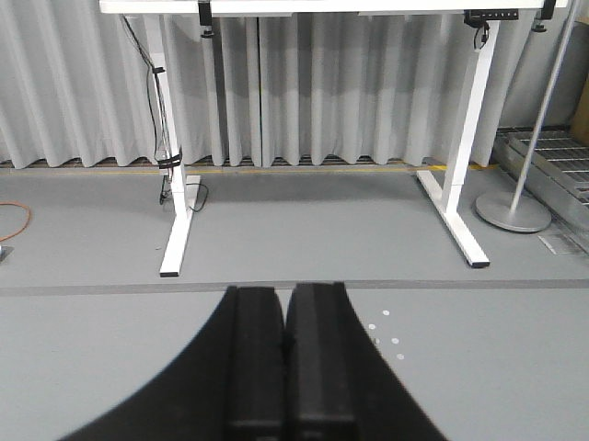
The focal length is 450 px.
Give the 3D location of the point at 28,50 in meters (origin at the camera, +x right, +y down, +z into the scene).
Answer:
(-1.041, -0.623, 1.865)

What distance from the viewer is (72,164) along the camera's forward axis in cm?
213.4

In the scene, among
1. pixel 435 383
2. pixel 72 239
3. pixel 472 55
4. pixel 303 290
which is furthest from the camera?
pixel 72 239

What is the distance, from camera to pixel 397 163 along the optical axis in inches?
85.04

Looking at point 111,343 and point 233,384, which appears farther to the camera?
point 111,343

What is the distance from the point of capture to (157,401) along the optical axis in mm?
76

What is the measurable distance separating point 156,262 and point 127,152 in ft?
2.52

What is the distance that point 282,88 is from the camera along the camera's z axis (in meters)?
1.94

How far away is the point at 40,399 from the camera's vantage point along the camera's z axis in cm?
110.6

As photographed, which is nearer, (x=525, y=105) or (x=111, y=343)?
(x=111, y=343)

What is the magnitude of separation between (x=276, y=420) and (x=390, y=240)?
5.345 feet

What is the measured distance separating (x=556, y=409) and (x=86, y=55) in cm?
201.0

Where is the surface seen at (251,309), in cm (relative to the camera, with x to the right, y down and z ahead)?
(-0.8, 2.6, 11.0)

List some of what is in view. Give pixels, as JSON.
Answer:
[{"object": "black cable", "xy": [151, 97]}]

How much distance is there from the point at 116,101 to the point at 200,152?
41.9cm

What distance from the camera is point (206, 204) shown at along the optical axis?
6.160ft

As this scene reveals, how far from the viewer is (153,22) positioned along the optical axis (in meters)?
1.34

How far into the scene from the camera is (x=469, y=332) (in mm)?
1284
